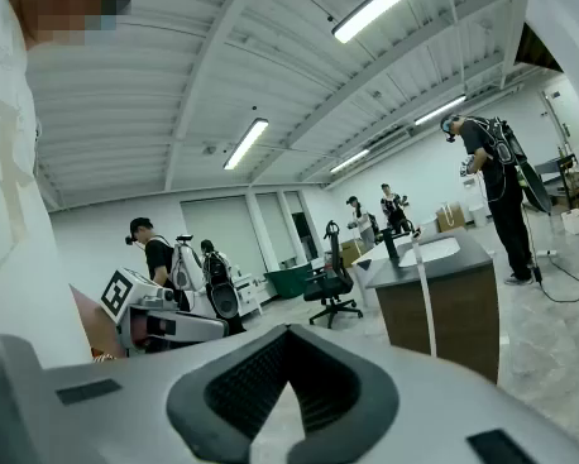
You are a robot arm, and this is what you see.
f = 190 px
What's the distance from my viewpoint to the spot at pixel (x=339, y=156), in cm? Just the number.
420.2
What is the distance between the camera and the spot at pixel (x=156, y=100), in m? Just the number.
1.507
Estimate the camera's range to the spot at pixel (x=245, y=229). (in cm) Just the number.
416.1
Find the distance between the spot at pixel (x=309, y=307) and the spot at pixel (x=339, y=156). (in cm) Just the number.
336.3
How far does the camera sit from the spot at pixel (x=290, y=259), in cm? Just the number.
468.2
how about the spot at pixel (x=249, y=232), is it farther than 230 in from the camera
No.
